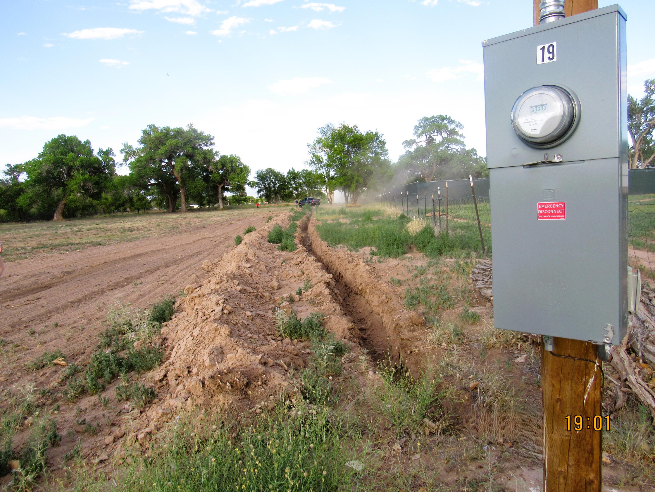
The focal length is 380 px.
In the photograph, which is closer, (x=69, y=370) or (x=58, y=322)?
(x=69, y=370)

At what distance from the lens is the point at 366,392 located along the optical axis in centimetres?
341

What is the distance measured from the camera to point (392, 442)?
2805mm

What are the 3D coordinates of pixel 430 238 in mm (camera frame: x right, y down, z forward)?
(2741, -206, 10180)

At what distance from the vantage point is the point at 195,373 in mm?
3660

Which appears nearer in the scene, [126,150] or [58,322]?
[58,322]

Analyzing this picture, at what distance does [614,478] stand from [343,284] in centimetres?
627

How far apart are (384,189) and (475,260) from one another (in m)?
40.2

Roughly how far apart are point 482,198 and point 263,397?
1050 inches

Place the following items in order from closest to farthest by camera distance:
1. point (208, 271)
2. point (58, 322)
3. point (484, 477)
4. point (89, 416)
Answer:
point (484, 477) → point (89, 416) → point (58, 322) → point (208, 271)

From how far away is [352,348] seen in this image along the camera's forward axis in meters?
4.63

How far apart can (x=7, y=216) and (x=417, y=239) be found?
43300mm

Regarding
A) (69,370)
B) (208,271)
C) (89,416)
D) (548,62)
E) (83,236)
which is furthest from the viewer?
(83,236)

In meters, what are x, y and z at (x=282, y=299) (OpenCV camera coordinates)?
(-0.76, 0.91, 6.50)

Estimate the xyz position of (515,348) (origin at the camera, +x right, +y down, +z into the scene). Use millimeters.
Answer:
(2083, 1130, 4234)

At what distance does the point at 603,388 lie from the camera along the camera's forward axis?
2998 millimetres

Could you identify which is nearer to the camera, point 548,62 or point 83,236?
point 548,62

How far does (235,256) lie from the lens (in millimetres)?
9094

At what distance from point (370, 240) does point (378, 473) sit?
9603 millimetres

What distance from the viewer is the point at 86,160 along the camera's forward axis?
39344 millimetres

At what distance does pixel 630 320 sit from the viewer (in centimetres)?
316

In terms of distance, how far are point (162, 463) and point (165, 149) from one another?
47263 mm

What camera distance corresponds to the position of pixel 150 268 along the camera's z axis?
10203 millimetres
